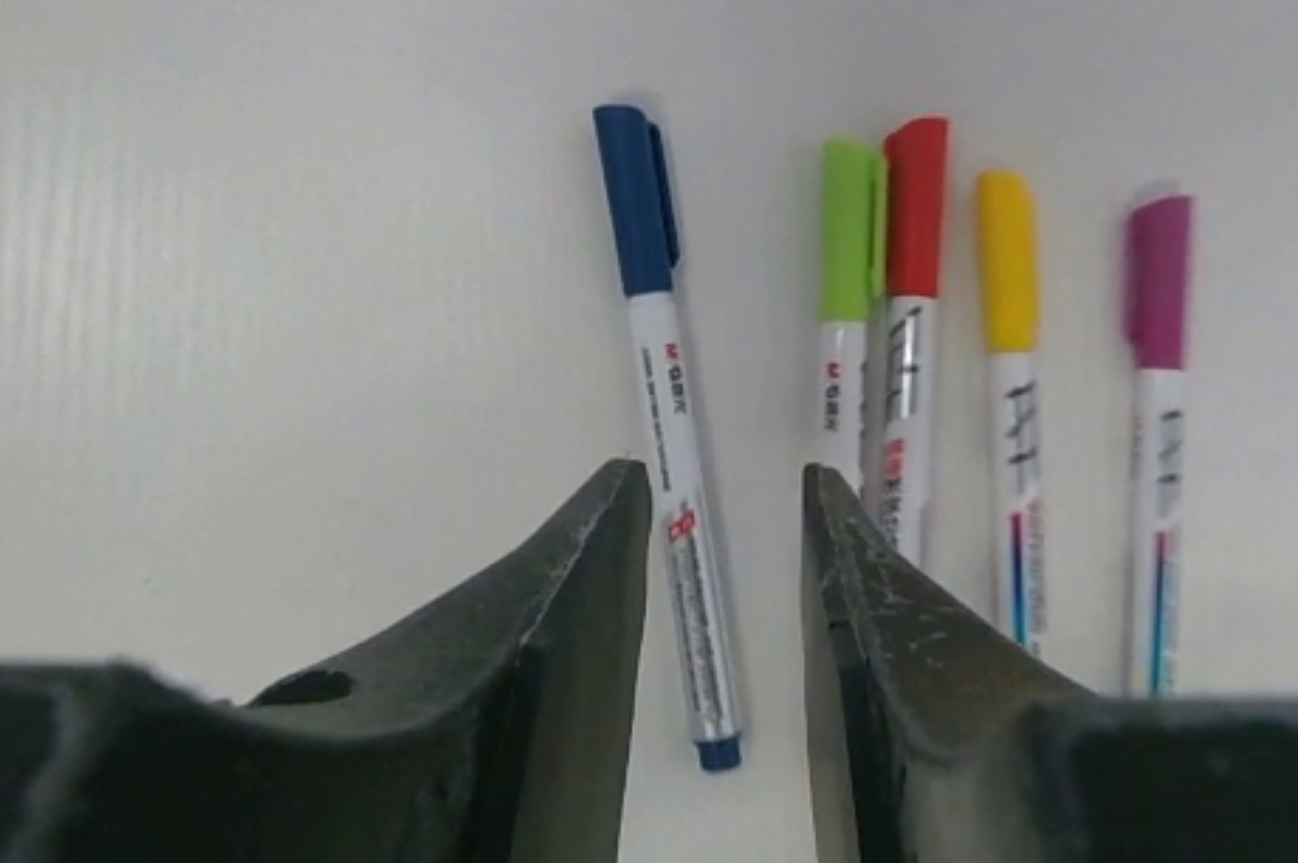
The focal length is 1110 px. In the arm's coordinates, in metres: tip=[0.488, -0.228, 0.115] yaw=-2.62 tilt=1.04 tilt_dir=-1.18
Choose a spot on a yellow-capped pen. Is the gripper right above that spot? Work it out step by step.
Yellow-capped pen: pixel (1003, 196)
Spot straight below the gripper: (691, 508)
Gap right in the image ≈ 0.070 m
Gap up in the image ≈ 0.071 m
Image right, in the arm's axes = (cos(yaw), sin(yaw)) = (cos(-2.62), sin(-2.62)) = (-0.867, -0.498)
Image up, in the arm's axes = (-sin(yaw), cos(yaw)) = (0.498, -0.867)
Move = gap right * image right + gap up * image up = 0.070 * (-0.867, -0.498) + 0.071 * (0.498, -0.867) = (-0.025, -0.096) m
Target = tip + move = (0.488, -0.228) + (-0.025, -0.096) = (0.463, -0.324) m
Length of the move = sqrt((-0.025)^2 + (-0.096)^2) = 0.099 m
Lined up (within 0.02 m)? 0.099 >= 0.02, so no
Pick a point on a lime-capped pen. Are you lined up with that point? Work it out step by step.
Lime-capped pen: pixel (850, 164)
Spot straight below the gripper: (691, 508)
Gap right in the image ≈ 0.033 m
Gap up in the image ≈ 0.076 m
Image right, in the arm's axes = (cos(yaw), sin(yaw)) = (cos(-2.62), sin(-2.62)) = (-0.867, -0.498)
Image up, in the arm's axes = (-sin(yaw), cos(yaw)) = (0.498, -0.867)
Move = gap right * image right + gap up * image up = 0.033 * (-0.867, -0.498) + 0.076 * (0.498, -0.867) = (0.009, -0.082) m
Target = tip + move = (0.488, -0.228) + (0.009, -0.082) = (0.497, -0.310) m
Length of the move = sqrt(0.009^2 + (-0.082)^2) = 0.082 m
Lined up (within 0.02 m)? 0.082 >= 0.02, so no
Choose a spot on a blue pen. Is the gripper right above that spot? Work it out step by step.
Blue pen: pixel (633, 150)
Spot straight below the gripper: (691, 508)
Gap right in the image ≈ -0.015 m
Gap up in the image ≈ 0.076 m
Image right, in the arm's axes = (cos(yaw), sin(yaw)) = (cos(-2.62), sin(-2.62)) = (-0.867, -0.498)
Image up, in the arm's axes = (-sin(yaw), cos(yaw)) = (0.498, -0.867)
Move = gap right * image right + gap up * image up = -0.015 * (-0.867, -0.498) + 0.076 * (0.498, -0.867) = (0.051, -0.058) m
Target = tip + move = (0.488, -0.228) + (0.051, -0.058) = (0.539, -0.286) m
Length of the move = sqrt(0.051^2 + (-0.058)^2) = 0.077 m
Lined up (within 0.02 m)? 0.077 >= 0.02, so no
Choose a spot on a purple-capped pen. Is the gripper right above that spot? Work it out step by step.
Purple-capped pen: pixel (1158, 229)
Spot straight below the gripper: (691, 508)
Gap right in the image ≈ 0.109 m
Gap up in the image ≈ 0.065 m
Image right, in the arm's axes = (cos(yaw), sin(yaw)) = (cos(-2.62), sin(-2.62)) = (-0.867, -0.498)
Image up, in the arm's axes = (-sin(yaw), cos(yaw)) = (0.498, -0.867)
Move = gap right * image right + gap up * image up = 0.109 * (-0.867, -0.498) + 0.065 * (0.498, -0.867) = (-0.062, -0.111) m
Target = tip + move = (0.488, -0.228) + (-0.062, -0.111) = (0.426, -0.339) m
Length of the move = sqrt((-0.062)^2 + (-0.111)^2) = 0.127 m
Lined up (within 0.02 m)? 0.127 >= 0.02, so no
